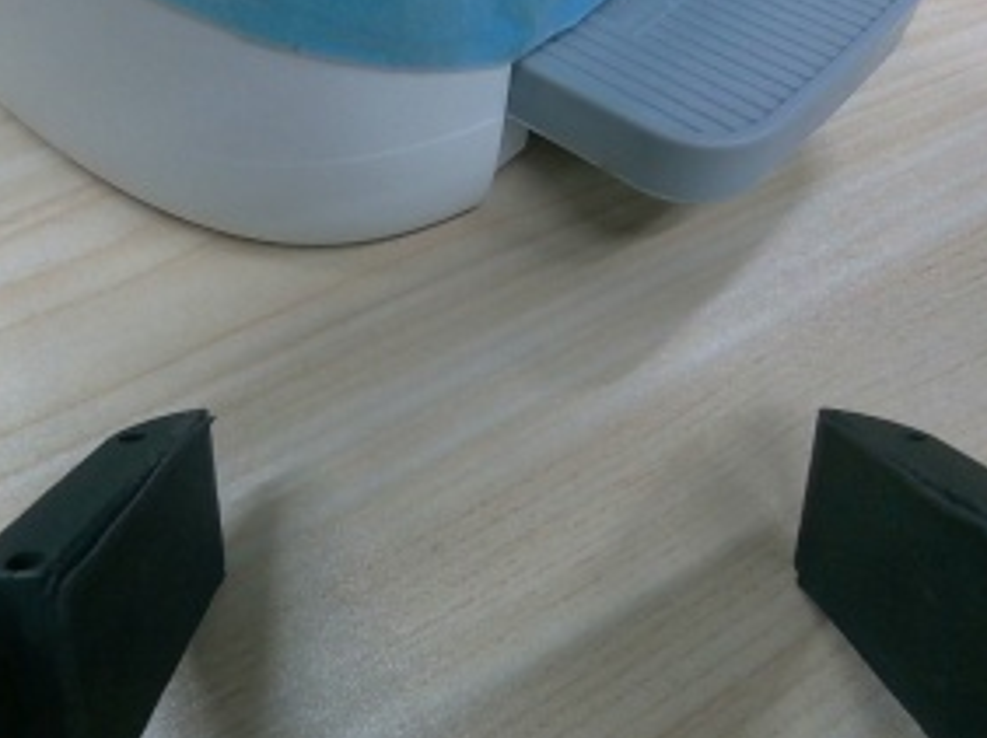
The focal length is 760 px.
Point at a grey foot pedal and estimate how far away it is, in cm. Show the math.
Position in the image: (715, 71)
Edges: (512, 90), (852, 90)
Apparent span = 852 − 512 = 340 px
Real span ≈ 5.2 cm
Distance from the camera = focal length × real span / apparent span = 760 × 5.2 / 340 = 11.6 cm
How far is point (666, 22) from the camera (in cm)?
11.7
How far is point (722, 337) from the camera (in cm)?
12.9
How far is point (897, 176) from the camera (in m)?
0.149
